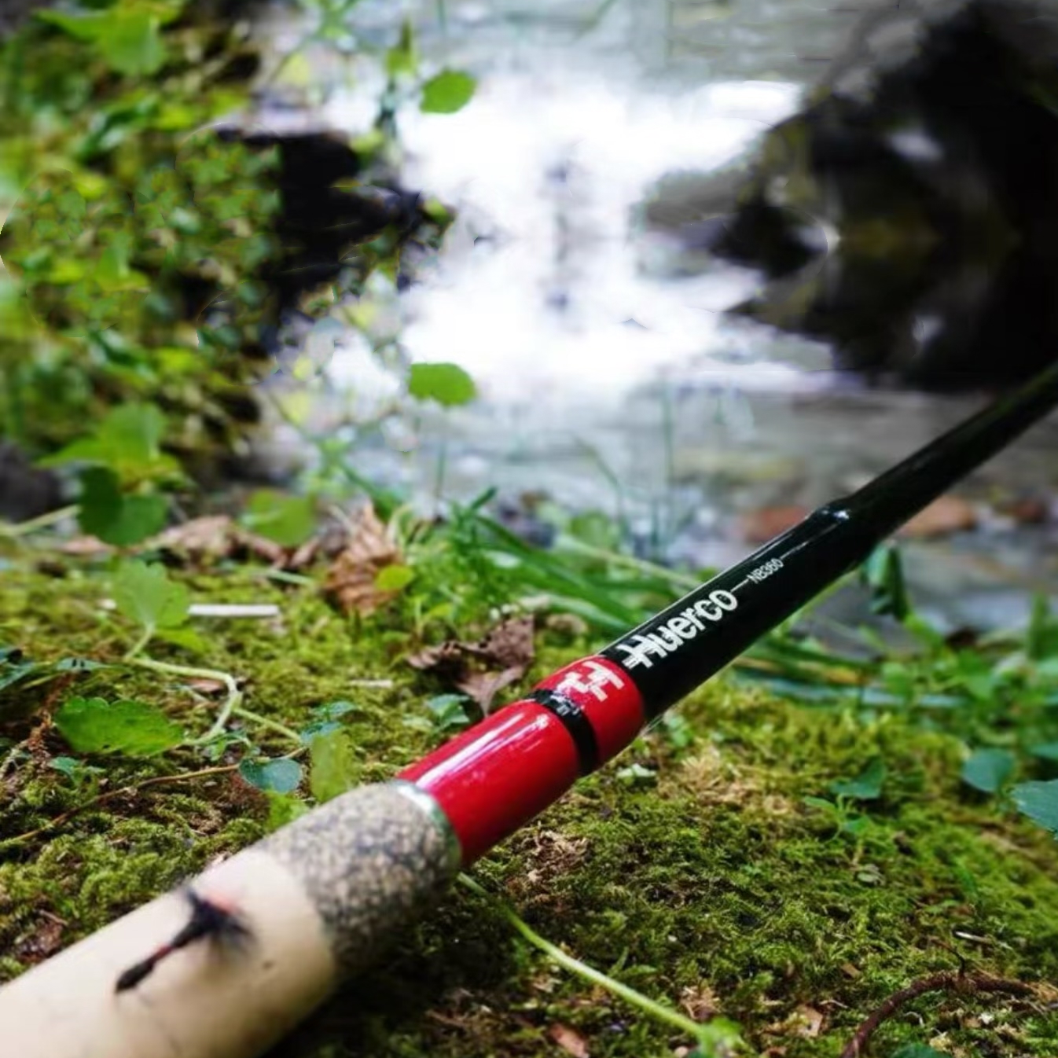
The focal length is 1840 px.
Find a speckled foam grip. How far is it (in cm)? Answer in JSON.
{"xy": [369, 866], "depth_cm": 31.9}
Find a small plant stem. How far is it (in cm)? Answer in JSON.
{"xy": [594, 973], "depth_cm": 35.0}
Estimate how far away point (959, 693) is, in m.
0.547
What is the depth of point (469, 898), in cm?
35.8
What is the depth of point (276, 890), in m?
0.312
